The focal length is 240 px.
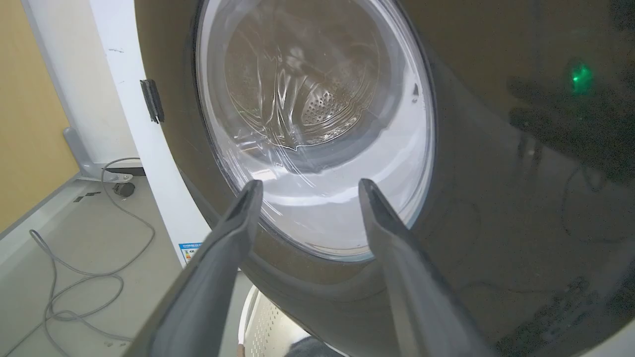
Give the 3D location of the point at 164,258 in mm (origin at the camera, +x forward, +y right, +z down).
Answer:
(688, -434, 249)

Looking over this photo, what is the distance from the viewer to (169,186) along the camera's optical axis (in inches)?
18.39

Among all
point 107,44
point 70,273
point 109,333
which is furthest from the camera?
point 70,273

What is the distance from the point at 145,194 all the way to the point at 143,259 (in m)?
0.345

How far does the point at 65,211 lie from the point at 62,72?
49.9 cm

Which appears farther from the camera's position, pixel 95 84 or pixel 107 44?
pixel 95 84

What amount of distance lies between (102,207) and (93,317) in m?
0.480

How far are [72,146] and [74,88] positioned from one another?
0.693 feet

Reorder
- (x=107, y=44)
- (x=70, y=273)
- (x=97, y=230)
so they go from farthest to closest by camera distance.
(x=97, y=230)
(x=70, y=273)
(x=107, y=44)

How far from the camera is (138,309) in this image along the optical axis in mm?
562

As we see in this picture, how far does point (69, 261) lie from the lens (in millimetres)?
670

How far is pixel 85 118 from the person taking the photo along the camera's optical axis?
88.2cm

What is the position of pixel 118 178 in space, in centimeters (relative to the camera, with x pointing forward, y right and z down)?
(92.9, -77.4, 2.2)

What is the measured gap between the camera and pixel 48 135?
77.1 centimetres

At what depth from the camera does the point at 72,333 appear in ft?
1.654

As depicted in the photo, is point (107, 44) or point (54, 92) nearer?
point (107, 44)

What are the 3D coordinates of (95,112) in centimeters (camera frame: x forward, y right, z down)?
(87.8, -82.5, -22.8)

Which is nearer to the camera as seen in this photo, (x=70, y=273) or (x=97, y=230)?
(x=70, y=273)

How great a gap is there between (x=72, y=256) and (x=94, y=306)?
233 mm

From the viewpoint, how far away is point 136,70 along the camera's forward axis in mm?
352

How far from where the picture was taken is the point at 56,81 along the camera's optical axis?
0.786m

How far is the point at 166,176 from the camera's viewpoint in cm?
45.5

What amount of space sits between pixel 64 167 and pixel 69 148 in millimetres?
75
